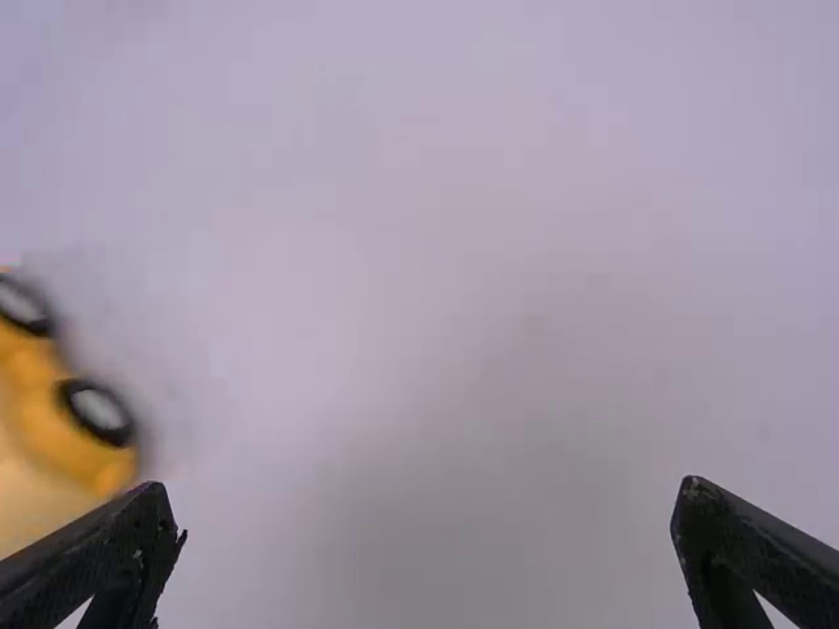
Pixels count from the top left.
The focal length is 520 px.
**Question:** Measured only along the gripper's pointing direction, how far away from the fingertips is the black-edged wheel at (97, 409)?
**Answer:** 6.0 cm

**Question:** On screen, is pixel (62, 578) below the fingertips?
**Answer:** yes

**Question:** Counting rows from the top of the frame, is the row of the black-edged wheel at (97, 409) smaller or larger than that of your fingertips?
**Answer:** smaller

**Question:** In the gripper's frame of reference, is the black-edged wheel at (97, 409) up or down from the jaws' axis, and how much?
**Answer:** 2.1 cm down

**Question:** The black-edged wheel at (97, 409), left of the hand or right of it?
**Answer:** left

